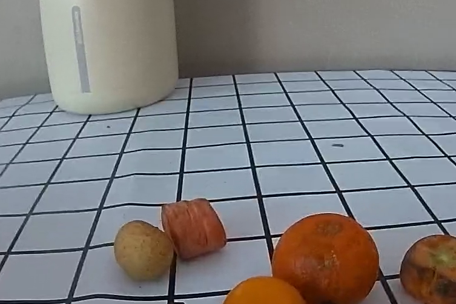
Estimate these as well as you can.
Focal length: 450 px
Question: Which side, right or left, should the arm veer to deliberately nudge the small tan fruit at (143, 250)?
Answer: left

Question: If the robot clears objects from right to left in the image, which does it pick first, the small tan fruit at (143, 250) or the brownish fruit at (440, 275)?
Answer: the brownish fruit

